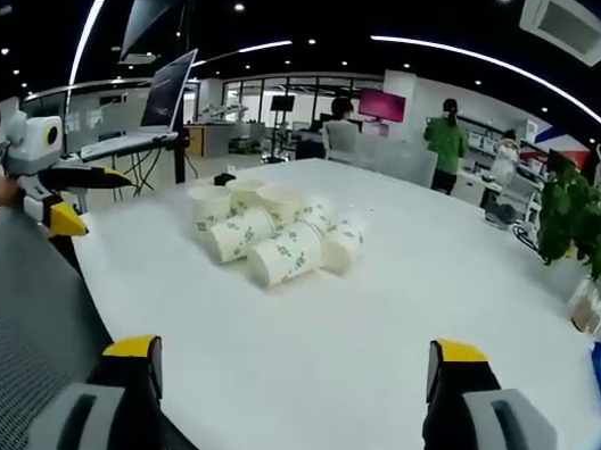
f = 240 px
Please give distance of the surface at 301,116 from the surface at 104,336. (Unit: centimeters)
Roughly 564.4 centimeters
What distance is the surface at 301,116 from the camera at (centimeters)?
Roughly 515.9 centimeters
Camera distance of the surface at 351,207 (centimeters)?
Roughly 62.6 centimeters
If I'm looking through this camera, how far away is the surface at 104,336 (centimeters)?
Roughly 17.3 centimeters
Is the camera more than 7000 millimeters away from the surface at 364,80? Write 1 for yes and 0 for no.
0
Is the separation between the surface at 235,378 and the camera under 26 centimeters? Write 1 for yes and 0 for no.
1
